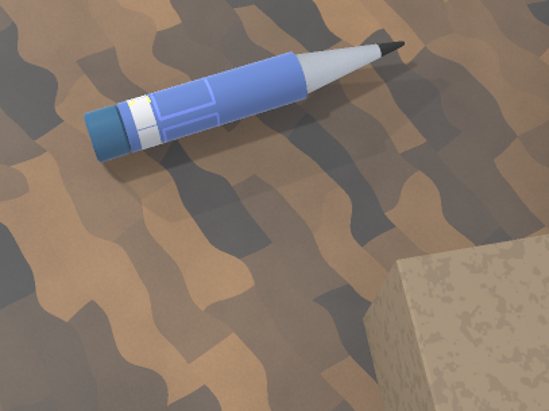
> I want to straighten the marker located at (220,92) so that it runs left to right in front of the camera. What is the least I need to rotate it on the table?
21°
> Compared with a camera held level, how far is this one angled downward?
68°
